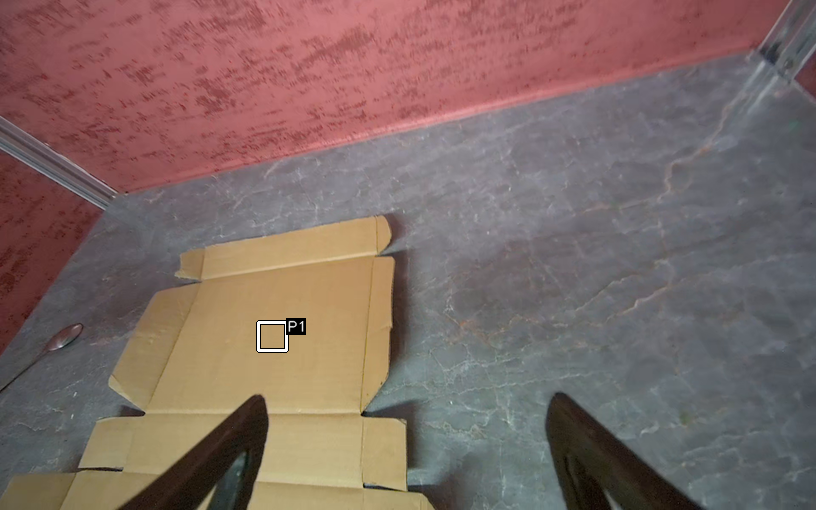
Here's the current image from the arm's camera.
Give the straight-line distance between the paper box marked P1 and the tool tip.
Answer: 287 mm.
